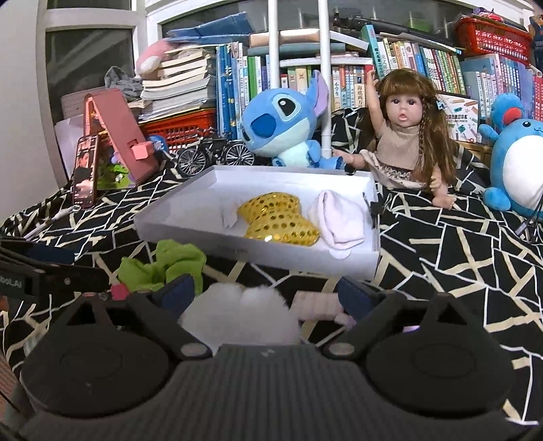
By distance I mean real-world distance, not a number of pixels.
For the log: distance between pixel (89, 242) and pixel (169, 79)?
Answer: Just about 41.5 centimetres.
camera to pixel (67, 199) distance pls
Answer: Roughly 46.3 centimetres from the viewpoint.
What's the camera's distance to pixel (374, 155)?
Answer: About 45.6 centimetres.
Next: pixel (368, 267) or pixel (267, 178), which is closer to the camera?
Answer: It's pixel (368, 267).
what depth is pixel (169, 79) at
Answer: Estimated at 51.1 centimetres.
Checking: how far is pixel (267, 178) from pixel (374, 155)?
Answer: Best guess: 21.5 centimetres.
Checking: how far is pixel (429, 178) from pixel (67, 199)?
Answer: Best guess: 76.2 centimetres.
How far is pixel (89, 242) from where the picture was taken?
Answer: Roughly 32.7 centimetres from the viewpoint.
